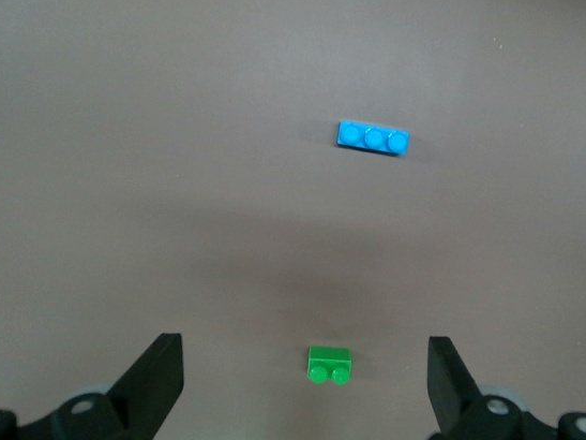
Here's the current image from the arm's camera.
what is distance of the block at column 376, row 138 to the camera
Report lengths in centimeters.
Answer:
Depth: 55.3 cm.
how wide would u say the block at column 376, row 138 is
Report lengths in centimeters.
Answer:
About 3.6 cm, judging by the image.
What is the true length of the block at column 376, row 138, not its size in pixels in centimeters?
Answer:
Estimated 9.5 cm.
